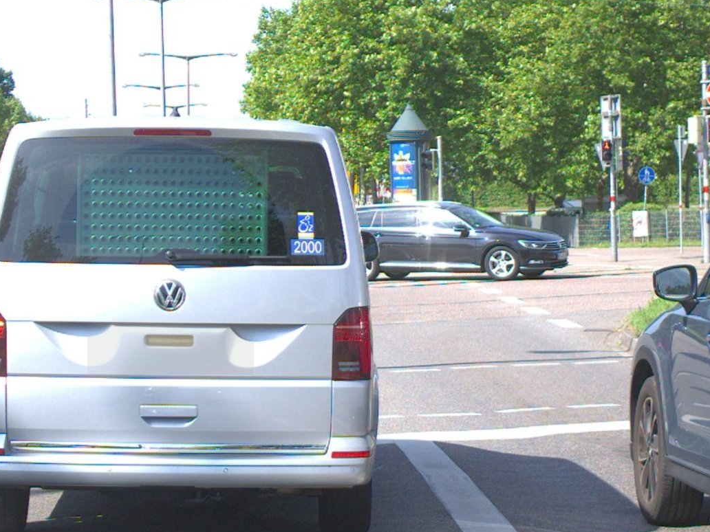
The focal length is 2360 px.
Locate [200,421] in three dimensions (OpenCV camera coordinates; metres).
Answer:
(-0.65, 0.65, 9.84)

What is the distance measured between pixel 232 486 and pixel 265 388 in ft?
1.52

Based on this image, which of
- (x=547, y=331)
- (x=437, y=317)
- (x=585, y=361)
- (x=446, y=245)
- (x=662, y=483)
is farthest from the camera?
(x=446, y=245)

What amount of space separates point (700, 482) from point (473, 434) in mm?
5514

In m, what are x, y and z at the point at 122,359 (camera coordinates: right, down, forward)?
(-0.96, 0.38, 9.67)

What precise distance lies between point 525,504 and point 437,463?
71.7 inches

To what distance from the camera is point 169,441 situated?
386 inches

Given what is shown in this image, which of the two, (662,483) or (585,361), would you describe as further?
(585,361)

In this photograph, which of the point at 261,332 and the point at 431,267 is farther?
the point at 431,267

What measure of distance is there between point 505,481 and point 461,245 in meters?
30.2

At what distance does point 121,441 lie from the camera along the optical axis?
983cm

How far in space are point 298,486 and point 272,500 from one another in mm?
125

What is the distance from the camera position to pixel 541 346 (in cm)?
2607

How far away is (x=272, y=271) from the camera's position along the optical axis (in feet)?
32.1

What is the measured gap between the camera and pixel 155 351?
9.83 meters

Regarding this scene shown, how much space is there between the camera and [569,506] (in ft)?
40.7

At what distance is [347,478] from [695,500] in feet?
7.33

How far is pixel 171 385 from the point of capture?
985cm

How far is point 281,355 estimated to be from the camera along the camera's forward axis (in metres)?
9.92

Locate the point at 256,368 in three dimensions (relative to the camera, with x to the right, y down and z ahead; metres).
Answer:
(-0.41, 0.43, 9.88)

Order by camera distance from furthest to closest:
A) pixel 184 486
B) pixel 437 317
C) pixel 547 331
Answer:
pixel 437 317 → pixel 547 331 → pixel 184 486

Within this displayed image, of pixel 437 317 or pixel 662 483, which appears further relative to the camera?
pixel 437 317

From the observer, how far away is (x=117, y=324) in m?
9.85
